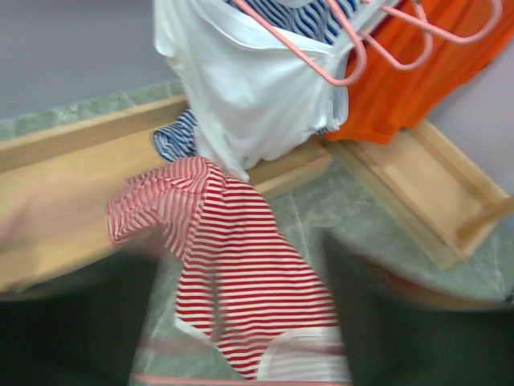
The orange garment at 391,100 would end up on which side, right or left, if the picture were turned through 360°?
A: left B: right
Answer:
B
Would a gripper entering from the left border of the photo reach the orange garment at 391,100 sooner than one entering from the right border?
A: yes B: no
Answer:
B
